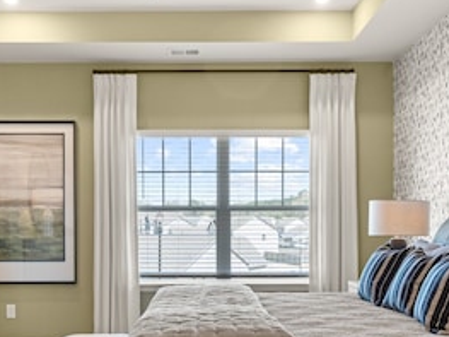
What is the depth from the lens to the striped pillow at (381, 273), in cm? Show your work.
Edge pixels: (406, 247), (375, 305)
True span parallel to the image plane ≈ 36.0 cm
Span in pixels = √((406 - 375)² + (305 - 247)²) = 66 px
Focal length ≈ 550 px
Distance from the camera = focal length · true span / span in pixels = 550 · 36.0 / 66 = 300.0 cm
